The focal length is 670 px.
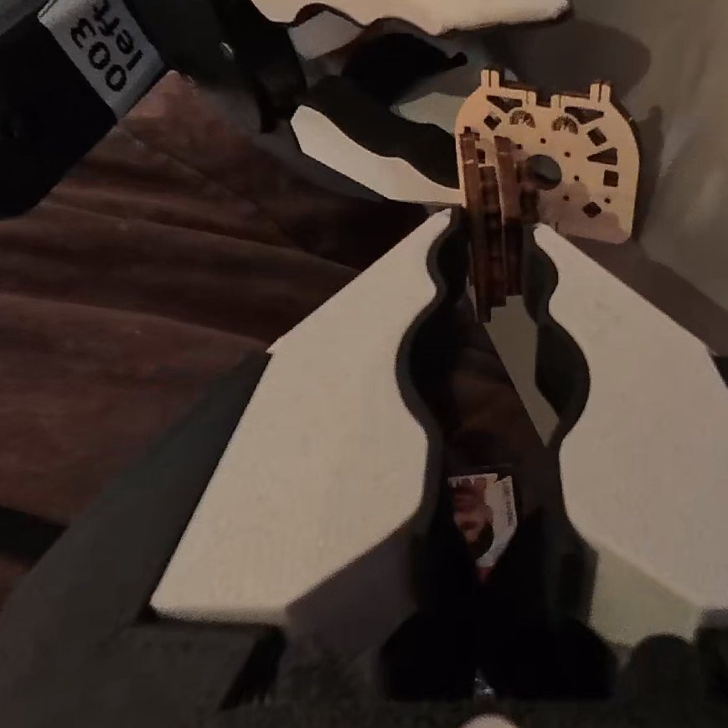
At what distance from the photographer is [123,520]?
0.266 ft

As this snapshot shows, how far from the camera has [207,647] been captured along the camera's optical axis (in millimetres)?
68

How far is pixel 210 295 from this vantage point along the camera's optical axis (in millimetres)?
339

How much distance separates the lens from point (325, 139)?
0.700ft

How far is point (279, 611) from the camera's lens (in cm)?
6.9

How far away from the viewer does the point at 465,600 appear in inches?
9.87

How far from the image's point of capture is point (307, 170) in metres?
0.238

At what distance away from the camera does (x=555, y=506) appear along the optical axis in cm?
7.3

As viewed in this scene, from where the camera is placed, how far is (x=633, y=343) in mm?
91

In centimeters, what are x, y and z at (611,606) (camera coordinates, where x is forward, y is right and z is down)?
(6.8, 2.6, 2.5)
